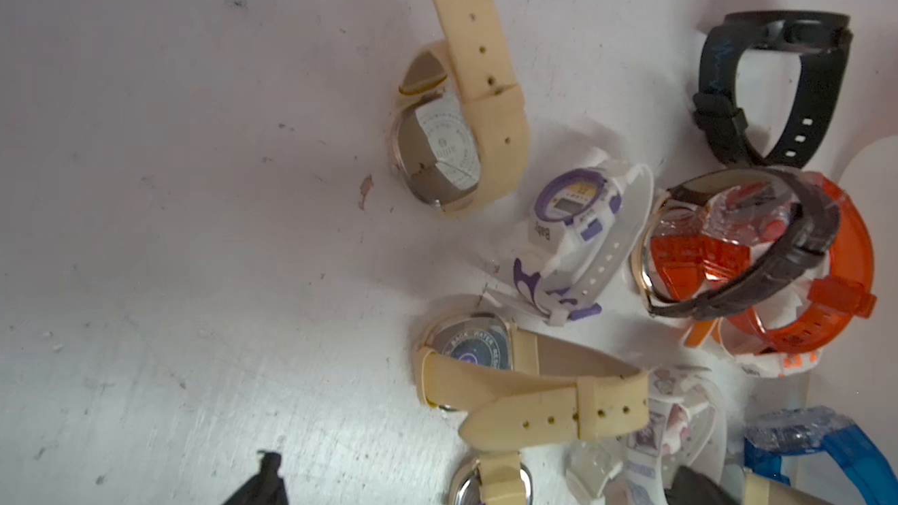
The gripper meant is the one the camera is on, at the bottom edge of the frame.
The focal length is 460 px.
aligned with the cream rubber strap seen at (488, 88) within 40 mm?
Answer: no
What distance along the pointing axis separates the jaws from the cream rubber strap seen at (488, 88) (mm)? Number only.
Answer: 52
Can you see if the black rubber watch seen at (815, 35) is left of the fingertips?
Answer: no
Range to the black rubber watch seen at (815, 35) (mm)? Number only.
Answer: 172
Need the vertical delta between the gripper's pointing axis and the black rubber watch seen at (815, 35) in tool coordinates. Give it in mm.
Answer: up by 76
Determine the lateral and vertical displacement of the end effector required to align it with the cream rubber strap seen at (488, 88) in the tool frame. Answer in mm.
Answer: right by 3 and up by 69
